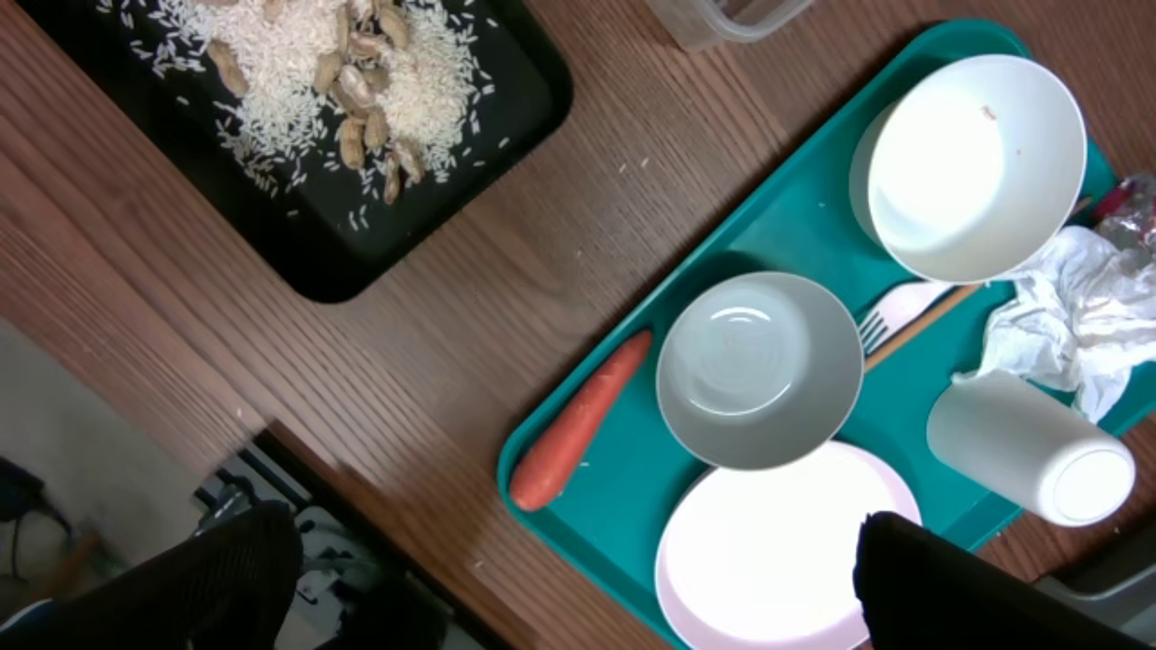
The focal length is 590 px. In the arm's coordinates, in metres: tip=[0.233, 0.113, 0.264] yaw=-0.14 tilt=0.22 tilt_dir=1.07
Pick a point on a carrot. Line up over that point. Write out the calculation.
Carrot: pixel (544, 472)
Where the gripper would land: (542, 272)
Error right in the image ≈ 0.000 m
Error up in the image ≈ -0.118 m
Image right, in the arm's axes = (cos(yaw), sin(yaw)) = (cos(-0.14), sin(-0.14)) = (0.990, -0.140)
Image up, in the arm's axes = (-sin(yaw), cos(yaw)) = (0.140, 0.990)
Move = error right × image right + error up × image up = 0.000 × (0.990, -0.140) + (-0.118) × (0.140, 0.990) = (-0.017, -0.117) m
Target = tip + move = (0.233, 0.113) + (-0.017, -0.117) = (0.216, -0.004) m
Distance to move = √((-0.017)² + (-0.117)²) = 0.118 m
Already lined up (within 0.02 m)? 0.118 ≥ 0.02, so no
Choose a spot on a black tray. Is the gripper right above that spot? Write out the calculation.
Black tray: pixel (331, 259)
Where the gripper would land: (542, 272)
Error right in the image ≈ -0.124 m
Error up in the image ≈ 0.009 m
Image right, in the arm's axes = (cos(yaw), sin(yaw)) = (cos(-0.14), sin(-0.14)) = (0.990, -0.140)
Image up, in the arm's axes = (-sin(yaw), cos(yaw)) = (0.140, 0.990)
Move = error right × image right + error up × image up = -0.124 × (0.990, -0.140) + 0.009 × (0.140, 0.990) = (-0.121, 0.026) m
Target = tip + move = (0.233, 0.113) + (-0.121, 0.026) = (0.112, 0.139) m
Distance to move = √((-0.121)² + 0.026²) = 0.124 m
Lined up (within 0.02 m)? 0.124 ≥ 0.02, so no
